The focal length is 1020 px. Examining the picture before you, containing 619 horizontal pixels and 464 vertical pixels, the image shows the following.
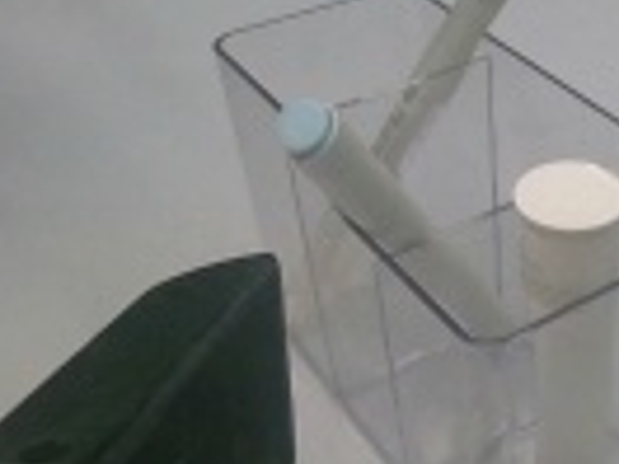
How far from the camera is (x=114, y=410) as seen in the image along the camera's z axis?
0.07 meters

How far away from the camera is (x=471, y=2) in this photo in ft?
0.85

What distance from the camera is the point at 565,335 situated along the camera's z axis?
7.97 inches

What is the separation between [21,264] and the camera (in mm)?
387

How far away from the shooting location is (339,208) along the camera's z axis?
218mm

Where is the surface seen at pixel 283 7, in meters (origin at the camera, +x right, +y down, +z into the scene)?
(-0.010, -0.113, 0.533)

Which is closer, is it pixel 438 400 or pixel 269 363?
pixel 269 363

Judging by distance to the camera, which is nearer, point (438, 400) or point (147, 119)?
point (438, 400)

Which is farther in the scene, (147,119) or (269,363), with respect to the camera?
(147,119)

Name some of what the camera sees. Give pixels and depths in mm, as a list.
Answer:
- blue-capped marker (377, 189): 211 mm
- white cylinder (579, 321): 203 mm

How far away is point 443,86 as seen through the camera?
10.63 inches

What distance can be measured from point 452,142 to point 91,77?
250mm

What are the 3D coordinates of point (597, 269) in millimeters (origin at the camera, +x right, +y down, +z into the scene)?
(65, 8, 223)

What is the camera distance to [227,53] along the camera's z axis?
10.76 inches

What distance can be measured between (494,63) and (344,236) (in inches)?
2.68

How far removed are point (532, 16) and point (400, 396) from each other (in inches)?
11.98

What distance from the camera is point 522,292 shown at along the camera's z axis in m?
0.26

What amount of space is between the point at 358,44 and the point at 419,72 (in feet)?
0.10
